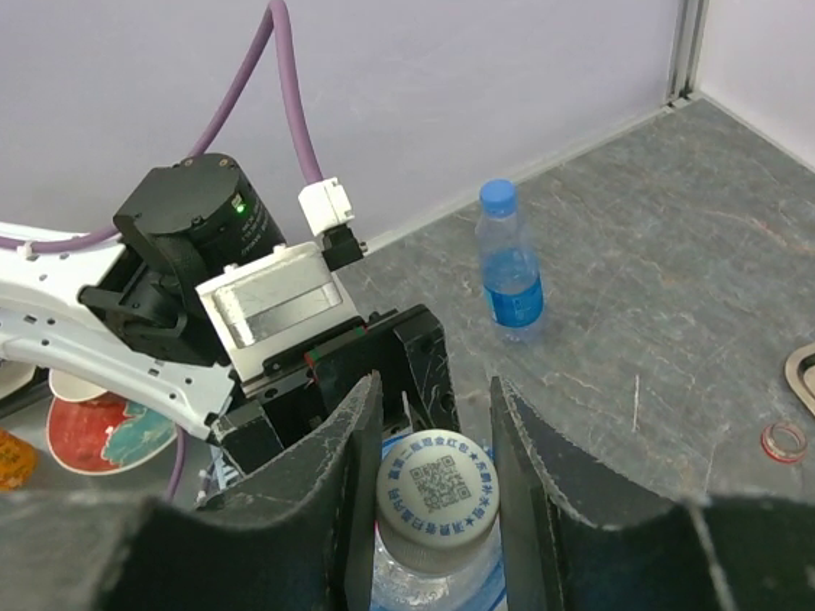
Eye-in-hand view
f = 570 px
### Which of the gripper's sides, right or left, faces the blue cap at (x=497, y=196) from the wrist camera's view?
Right

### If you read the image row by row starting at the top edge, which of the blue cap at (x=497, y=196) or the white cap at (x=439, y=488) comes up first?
The blue cap

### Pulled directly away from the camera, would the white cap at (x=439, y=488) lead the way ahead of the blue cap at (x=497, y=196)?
No

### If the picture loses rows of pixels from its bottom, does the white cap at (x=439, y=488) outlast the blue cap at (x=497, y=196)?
No

